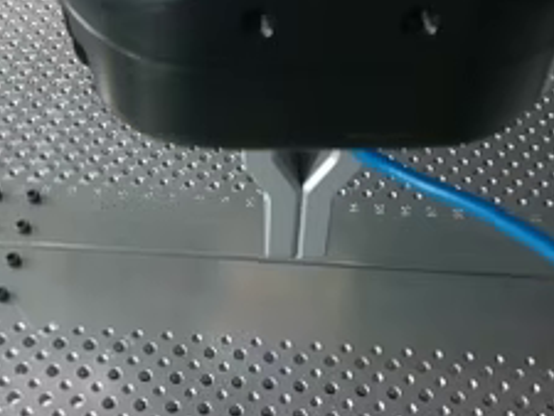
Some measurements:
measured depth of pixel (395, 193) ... 0.59 meters
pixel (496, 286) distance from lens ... 0.54 meters
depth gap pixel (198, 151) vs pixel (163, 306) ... 0.10 meters
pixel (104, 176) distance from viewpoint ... 0.59 meters
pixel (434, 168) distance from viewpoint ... 0.61 meters
